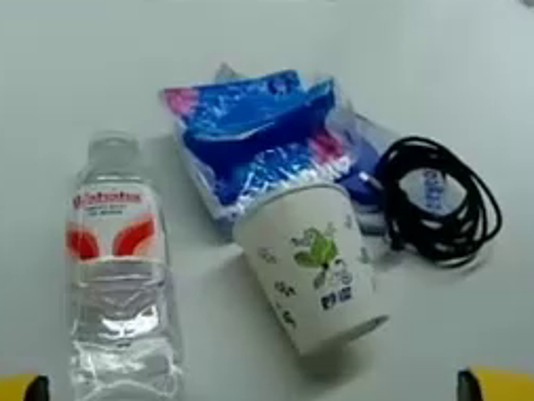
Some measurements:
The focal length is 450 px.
- the paper cup at (x=298, y=235) grip opening: 0.06 m
- the paper cup at (x=298, y=235) real-world length: 0.09 m
- the paper cup at (x=298, y=235) depth: 0.23 m
